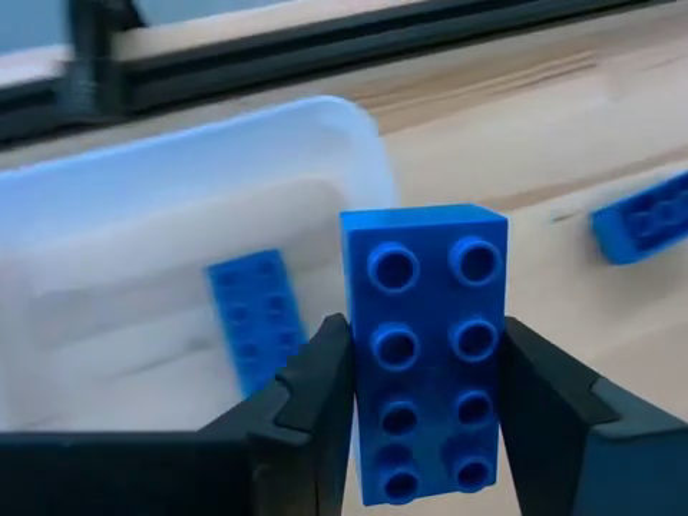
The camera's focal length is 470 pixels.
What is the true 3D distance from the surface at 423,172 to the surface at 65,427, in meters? Roughly 0.208 meters.
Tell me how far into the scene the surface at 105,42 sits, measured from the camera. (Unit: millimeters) It's about 209 millimeters away.
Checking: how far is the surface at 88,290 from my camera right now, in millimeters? It's 223 millimeters away.
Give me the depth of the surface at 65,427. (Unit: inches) About 8.5 inches from the camera.
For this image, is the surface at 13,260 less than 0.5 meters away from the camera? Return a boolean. True
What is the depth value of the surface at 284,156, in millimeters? Depth: 234 millimeters.
